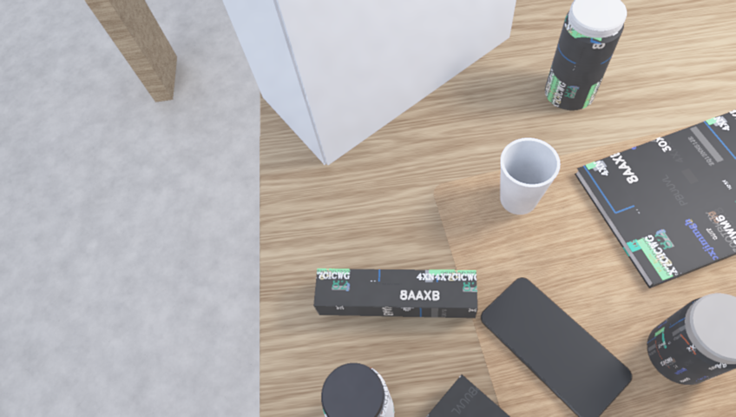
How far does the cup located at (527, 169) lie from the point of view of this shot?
67.4 centimeters, roughly.
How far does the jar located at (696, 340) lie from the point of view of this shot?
49.1 centimeters, roughly.
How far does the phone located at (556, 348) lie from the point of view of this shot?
59.5 centimeters, roughly.
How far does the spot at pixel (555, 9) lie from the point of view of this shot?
84.2 centimeters, roughly.
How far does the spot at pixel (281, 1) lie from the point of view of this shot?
50.1 centimeters, roughly.
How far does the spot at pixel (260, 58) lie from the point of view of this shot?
67.7 centimeters, roughly.
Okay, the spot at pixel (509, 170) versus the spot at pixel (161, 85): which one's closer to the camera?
It looks like the spot at pixel (509, 170) is nearer.
